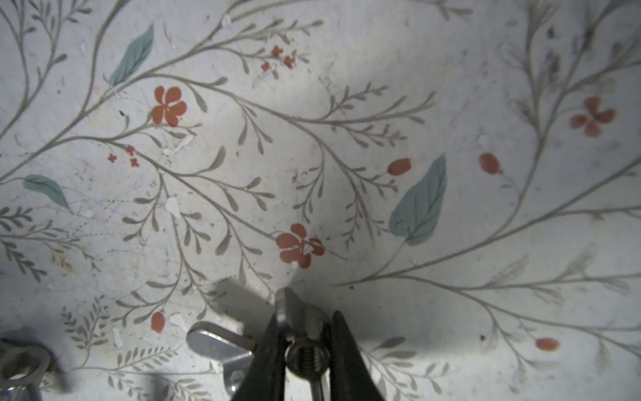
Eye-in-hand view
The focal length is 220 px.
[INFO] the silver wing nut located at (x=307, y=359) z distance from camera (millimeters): 69
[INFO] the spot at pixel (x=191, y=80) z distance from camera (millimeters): 89
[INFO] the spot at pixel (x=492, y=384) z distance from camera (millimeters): 93
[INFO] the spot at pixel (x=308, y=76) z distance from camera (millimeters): 83
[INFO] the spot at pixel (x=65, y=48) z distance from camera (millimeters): 93
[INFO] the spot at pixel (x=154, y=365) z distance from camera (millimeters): 114
